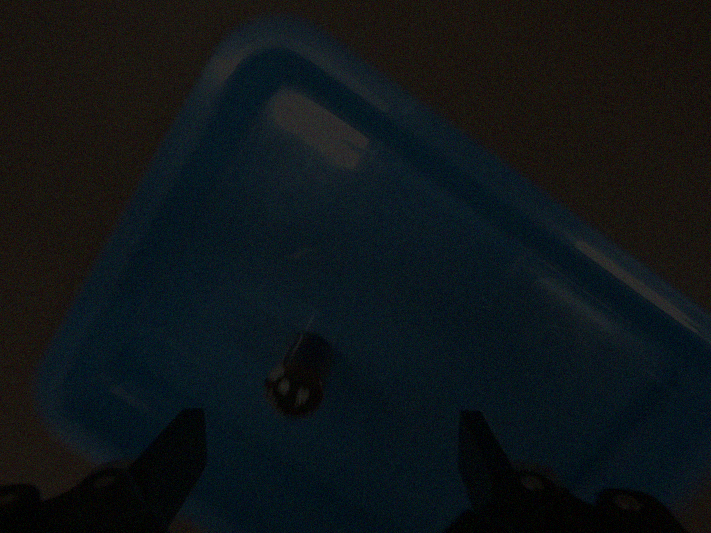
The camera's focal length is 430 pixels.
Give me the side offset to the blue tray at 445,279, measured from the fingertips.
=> Right: 2.3 inches
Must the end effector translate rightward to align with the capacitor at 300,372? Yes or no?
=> No
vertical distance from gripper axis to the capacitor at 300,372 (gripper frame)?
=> Up: 0.3 inches
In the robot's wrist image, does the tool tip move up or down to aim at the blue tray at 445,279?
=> Up
